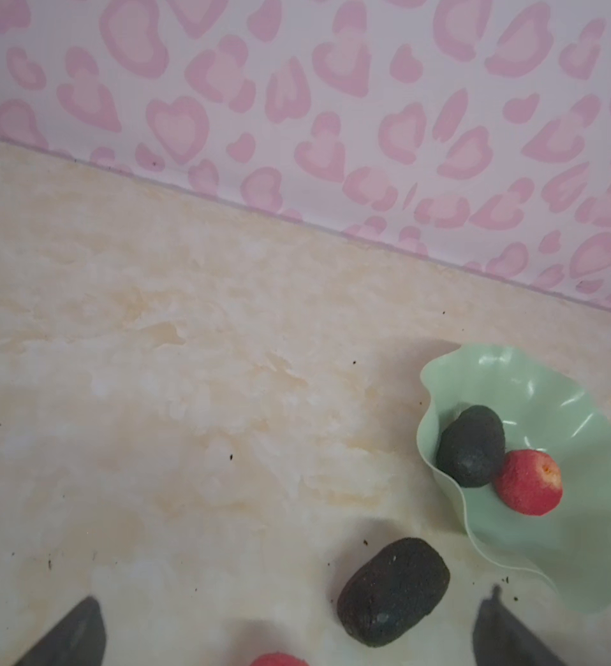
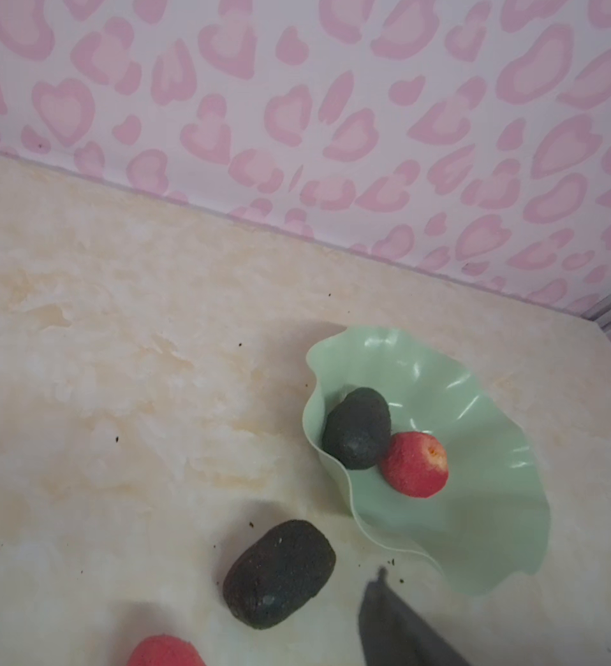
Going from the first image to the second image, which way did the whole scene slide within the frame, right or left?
Left
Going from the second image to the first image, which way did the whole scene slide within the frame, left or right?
Right
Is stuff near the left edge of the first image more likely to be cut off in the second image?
Yes
